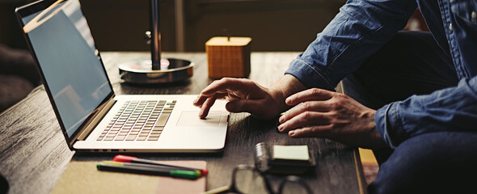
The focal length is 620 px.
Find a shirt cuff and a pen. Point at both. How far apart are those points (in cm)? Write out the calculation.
Shirt cuff: at (308, 75), depth ≈ 125.0 cm
Pen: at (148, 170), depth ≈ 91.3 cm
Offset across the image ≈ 31.1 cm
Depth offset = 125.0 − 91.3 = 33.7 cm
Straight-line distance = √(offset across the image² + depth offset²) = √(31.1² + 33.7²) = 45.9 cm
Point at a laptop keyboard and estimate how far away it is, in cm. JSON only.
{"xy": [138, 120], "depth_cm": 109.4}
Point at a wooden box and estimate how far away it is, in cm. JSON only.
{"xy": [228, 56], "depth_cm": 145.8}
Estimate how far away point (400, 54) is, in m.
1.391
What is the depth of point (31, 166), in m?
0.960
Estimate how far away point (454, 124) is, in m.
0.962
